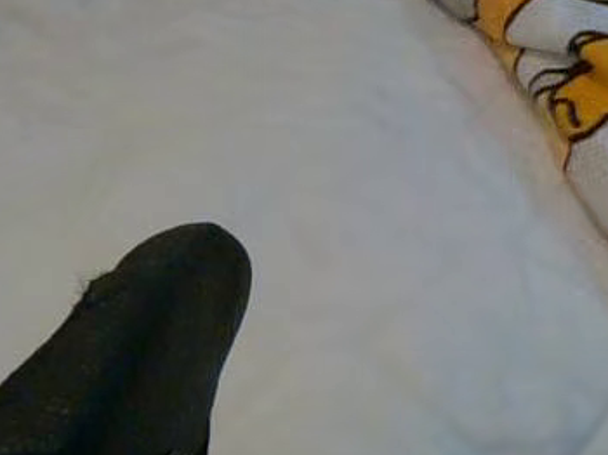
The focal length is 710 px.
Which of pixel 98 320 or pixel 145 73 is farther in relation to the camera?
pixel 145 73

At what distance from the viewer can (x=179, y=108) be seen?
536 millimetres

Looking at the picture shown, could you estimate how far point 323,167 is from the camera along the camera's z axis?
0.452 metres

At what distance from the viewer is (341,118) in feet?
1.608

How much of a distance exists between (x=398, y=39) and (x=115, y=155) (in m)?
0.234

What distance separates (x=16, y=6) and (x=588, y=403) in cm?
66.2

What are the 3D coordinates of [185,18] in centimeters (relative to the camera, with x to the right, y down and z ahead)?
(-10.6, -18.9, 65.4)

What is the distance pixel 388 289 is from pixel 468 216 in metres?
0.068

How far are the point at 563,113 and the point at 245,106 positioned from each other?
0.233m

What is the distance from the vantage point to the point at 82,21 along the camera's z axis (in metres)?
0.680

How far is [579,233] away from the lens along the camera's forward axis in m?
0.370

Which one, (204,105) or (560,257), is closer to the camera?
(560,257)

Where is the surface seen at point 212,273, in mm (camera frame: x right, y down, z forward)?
(-12, 6, 94)

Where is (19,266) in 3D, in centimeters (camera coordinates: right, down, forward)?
(-16.3, 2.3, 43.6)

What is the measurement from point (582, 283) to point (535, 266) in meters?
0.026

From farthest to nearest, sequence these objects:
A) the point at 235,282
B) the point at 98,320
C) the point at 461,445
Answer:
1. the point at 461,445
2. the point at 235,282
3. the point at 98,320

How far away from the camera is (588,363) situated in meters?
0.320

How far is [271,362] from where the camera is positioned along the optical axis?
1.156ft

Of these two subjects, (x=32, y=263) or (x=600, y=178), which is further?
(x=32, y=263)

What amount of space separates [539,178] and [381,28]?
22.9 centimetres

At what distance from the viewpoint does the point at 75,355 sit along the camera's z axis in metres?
0.072

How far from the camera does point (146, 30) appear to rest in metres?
0.647

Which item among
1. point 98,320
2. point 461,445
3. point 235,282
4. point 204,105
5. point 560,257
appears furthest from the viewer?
point 204,105
